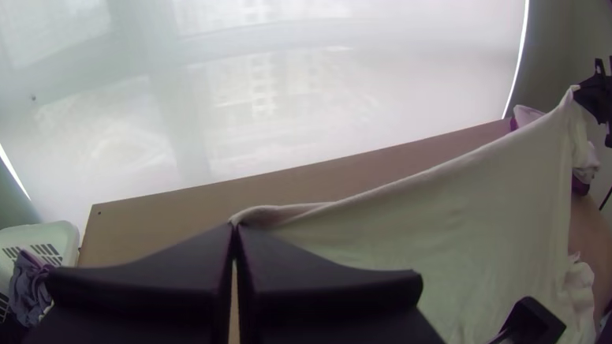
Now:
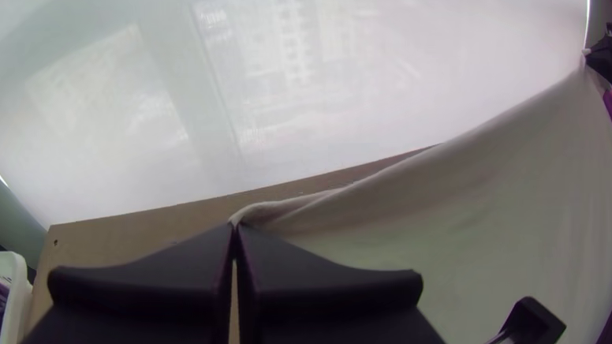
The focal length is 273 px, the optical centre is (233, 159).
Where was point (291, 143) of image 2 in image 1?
[247, 165]
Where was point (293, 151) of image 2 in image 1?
[249, 172]
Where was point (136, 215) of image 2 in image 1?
[158, 195]
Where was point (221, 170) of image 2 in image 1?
[197, 183]
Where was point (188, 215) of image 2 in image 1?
[189, 194]
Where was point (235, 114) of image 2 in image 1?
[210, 144]
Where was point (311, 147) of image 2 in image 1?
[262, 169]
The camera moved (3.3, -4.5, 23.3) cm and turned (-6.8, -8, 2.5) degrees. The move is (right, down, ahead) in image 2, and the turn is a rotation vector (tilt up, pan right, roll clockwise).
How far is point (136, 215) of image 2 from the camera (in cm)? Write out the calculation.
Match in image 1: (158, 195)
Lens distortion: too large to triangulate
Depth by eye: about 25.9 cm
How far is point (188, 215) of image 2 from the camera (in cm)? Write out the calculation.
Match in image 1: (189, 194)
Lens distortion: small
Without the rotation = (189, 194) rotated by (6.8, 8, -2.5) degrees = (229, 162)
Shift in y = 162 - 215 = -53 px
Pixels from centre = 162 - 159 = 3 px
Depth = (focal length * move down - pixels from centre * move ahead) / shift = (273 * (-4.5) - 3 * 23.3) / (-53) = (-1228.5 - 69.9) / (-53) = -1298.4 / (-53) = 24.5 cm
